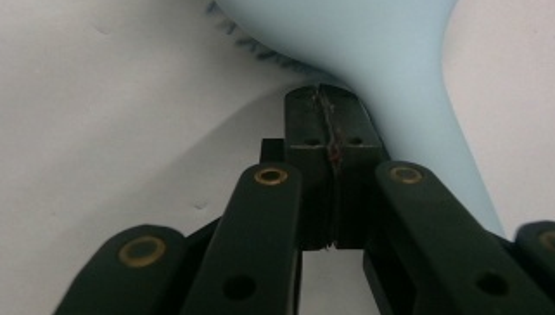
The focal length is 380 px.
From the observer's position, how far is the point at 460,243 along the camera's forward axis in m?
0.06

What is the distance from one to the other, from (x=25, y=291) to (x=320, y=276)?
0.08m

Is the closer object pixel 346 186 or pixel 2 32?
pixel 346 186

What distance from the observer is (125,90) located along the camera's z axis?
107mm

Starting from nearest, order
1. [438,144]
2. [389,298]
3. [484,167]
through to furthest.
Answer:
[389,298] < [438,144] < [484,167]

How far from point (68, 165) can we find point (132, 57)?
1.35 inches

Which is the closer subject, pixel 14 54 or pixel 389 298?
pixel 389 298

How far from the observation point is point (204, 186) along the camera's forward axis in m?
0.11

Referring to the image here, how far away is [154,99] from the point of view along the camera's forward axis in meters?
0.11

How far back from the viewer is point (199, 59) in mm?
110

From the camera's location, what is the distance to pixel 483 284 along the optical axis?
0.170 ft

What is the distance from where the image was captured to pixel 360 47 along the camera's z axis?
0.09 metres

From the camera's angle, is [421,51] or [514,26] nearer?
[421,51]

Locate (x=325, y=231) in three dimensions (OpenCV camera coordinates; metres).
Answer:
(0.011, 0.016, 0.084)

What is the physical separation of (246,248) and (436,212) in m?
0.03

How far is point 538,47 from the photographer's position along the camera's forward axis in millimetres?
123

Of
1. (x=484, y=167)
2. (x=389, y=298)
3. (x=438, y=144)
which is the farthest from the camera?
(x=484, y=167)

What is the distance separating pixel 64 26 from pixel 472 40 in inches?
4.92

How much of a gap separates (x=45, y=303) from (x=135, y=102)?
0.06m

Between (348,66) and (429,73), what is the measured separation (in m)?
0.02

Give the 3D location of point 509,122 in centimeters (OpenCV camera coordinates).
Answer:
(7.8, -1.2, 12.1)

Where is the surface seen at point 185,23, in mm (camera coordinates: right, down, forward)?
(-27, -39, 109)

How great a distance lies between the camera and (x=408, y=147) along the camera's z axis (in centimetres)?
9.5
